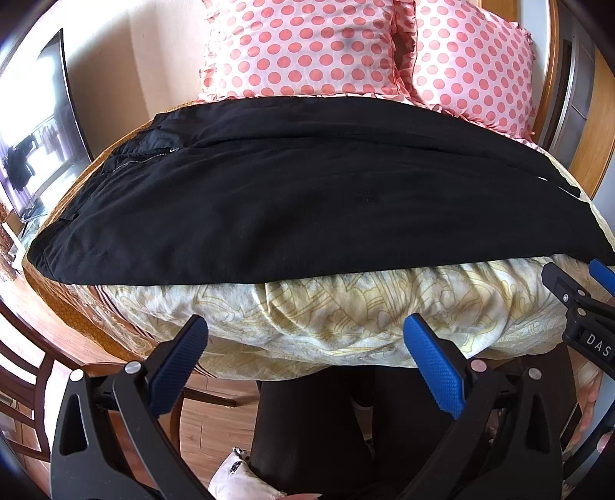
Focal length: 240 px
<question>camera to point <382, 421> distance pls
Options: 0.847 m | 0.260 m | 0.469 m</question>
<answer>0.260 m</answer>
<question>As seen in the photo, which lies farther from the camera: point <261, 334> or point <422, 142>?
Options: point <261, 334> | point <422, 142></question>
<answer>point <422, 142></answer>
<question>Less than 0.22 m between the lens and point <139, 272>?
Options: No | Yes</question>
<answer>Yes</answer>
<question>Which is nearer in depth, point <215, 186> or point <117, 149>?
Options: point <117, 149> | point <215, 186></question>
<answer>point <215, 186></answer>
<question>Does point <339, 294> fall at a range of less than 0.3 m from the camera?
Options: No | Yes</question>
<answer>Yes</answer>
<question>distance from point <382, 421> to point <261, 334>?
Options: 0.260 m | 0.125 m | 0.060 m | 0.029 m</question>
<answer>0.260 m</answer>
